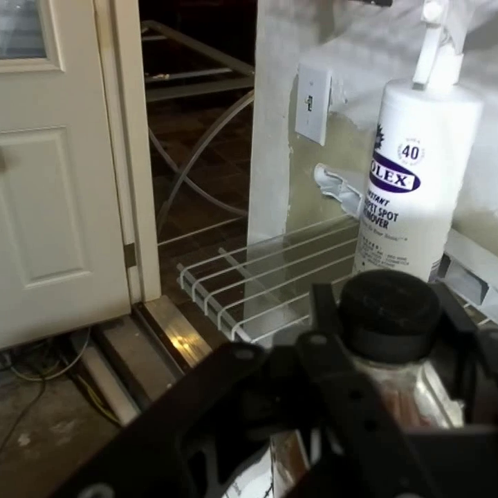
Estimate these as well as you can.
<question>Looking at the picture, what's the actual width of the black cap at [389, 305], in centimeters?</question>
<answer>About 2.8 cm.</answer>
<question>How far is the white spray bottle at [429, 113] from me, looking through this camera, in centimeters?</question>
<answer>About 37.4 cm.</answer>
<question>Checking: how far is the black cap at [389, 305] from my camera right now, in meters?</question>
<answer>About 0.149 m.</answer>
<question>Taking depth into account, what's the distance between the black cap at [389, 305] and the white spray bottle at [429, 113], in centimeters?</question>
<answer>About 26.4 cm.</answer>
